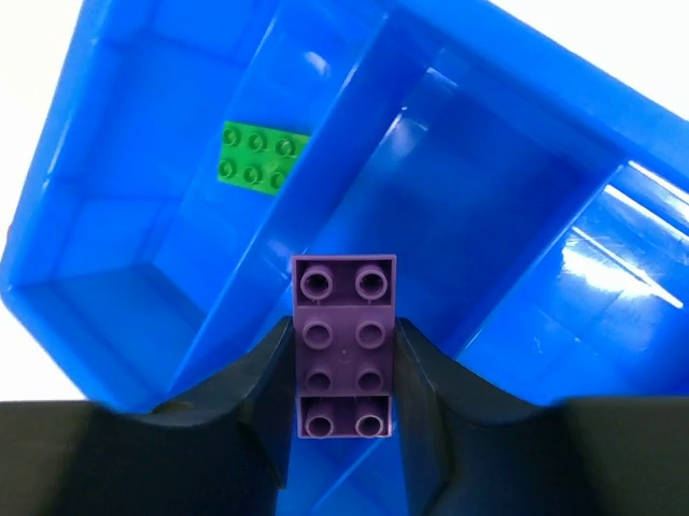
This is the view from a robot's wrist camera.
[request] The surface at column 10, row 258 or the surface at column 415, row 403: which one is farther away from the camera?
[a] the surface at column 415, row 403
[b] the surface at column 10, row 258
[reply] [b]
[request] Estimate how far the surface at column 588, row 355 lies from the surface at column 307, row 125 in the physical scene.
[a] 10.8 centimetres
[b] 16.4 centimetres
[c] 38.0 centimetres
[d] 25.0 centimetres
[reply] [b]
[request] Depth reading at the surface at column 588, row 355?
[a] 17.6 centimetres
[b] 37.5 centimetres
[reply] [a]
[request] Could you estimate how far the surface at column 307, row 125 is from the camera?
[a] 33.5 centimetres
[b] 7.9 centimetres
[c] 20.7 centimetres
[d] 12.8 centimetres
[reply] [c]
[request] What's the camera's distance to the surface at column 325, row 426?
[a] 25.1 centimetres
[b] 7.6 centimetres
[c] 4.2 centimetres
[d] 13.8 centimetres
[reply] [d]
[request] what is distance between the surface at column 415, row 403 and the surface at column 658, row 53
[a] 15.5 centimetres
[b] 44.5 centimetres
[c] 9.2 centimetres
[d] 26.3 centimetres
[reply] [a]
